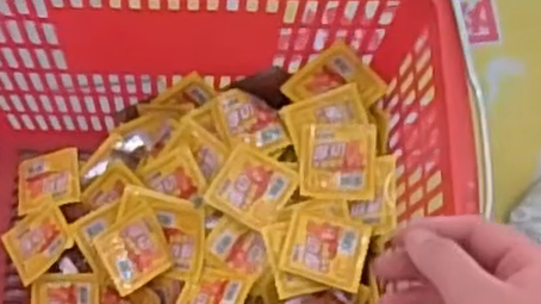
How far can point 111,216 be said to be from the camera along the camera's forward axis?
2.653 ft

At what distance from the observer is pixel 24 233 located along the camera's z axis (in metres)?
0.832

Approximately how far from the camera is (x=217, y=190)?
2.588ft

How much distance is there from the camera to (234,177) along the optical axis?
0.788 metres

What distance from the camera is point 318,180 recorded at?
0.775 m

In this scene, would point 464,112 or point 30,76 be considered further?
point 30,76

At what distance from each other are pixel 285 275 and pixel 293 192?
3.23 inches

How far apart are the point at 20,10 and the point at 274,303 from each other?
1.127 feet

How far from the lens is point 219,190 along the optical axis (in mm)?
788

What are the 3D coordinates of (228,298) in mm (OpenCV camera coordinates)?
(-38, 131, 741)

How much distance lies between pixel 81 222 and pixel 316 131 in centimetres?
24.7

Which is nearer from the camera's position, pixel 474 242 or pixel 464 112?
pixel 474 242

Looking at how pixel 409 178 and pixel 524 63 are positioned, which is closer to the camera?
pixel 409 178

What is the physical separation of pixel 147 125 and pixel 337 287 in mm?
258

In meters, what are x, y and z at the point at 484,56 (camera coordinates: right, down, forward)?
(0.234, -0.104, 0.965)

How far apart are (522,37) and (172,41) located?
0.445m

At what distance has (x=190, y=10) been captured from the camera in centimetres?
71.6

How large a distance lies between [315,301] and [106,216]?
22.9 centimetres

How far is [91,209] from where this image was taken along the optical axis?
32.13 inches

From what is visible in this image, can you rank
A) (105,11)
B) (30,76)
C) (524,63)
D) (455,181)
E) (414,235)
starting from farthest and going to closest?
(524,63) > (30,76) > (105,11) > (455,181) > (414,235)

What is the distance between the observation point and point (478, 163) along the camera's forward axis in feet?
2.123

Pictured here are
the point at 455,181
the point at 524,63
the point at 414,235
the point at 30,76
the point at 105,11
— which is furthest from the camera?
the point at 524,63

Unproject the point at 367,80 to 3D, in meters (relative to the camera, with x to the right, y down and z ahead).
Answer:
(0.087, -0.065, 0.784)
